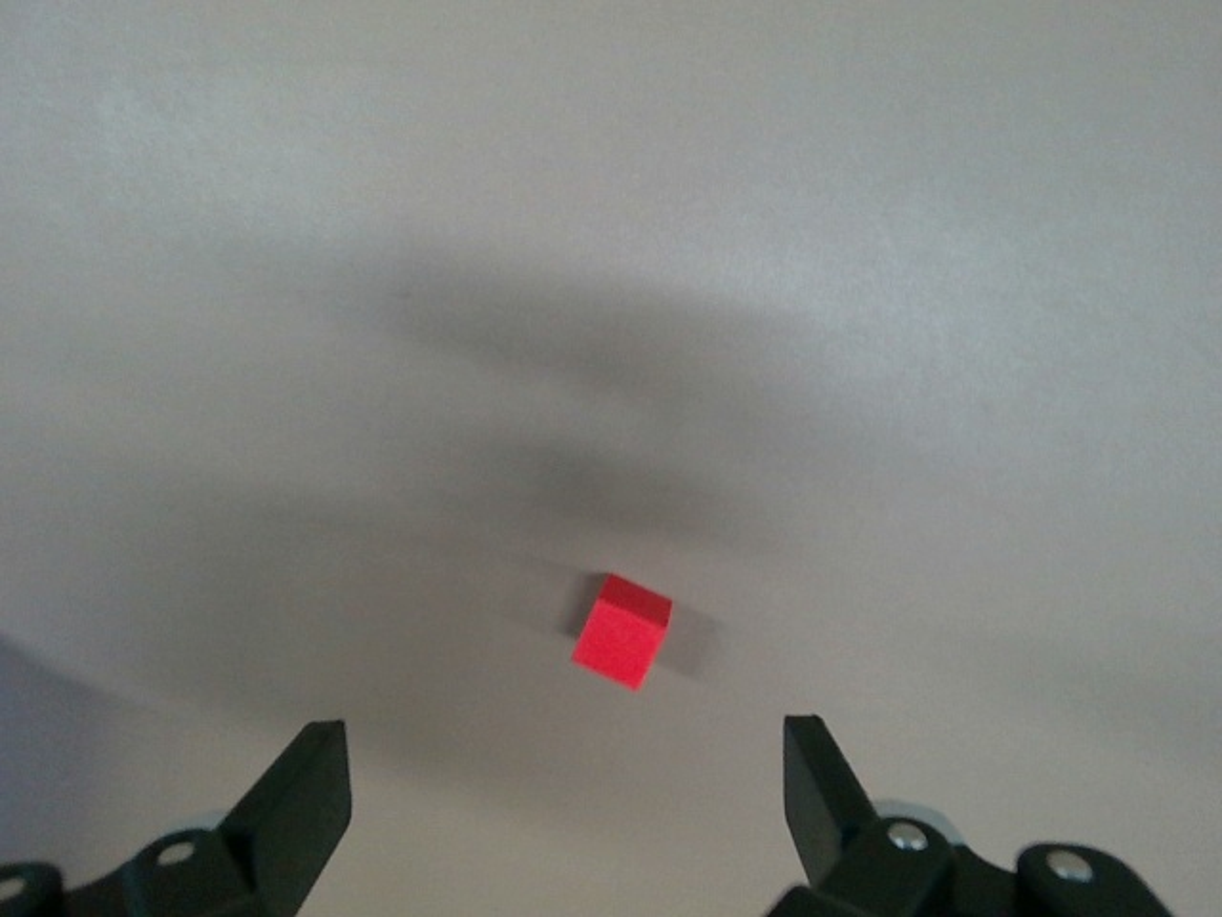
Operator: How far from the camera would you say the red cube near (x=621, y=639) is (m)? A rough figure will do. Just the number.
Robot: 0.34
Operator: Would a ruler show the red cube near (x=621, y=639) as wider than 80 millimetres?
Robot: Nope.
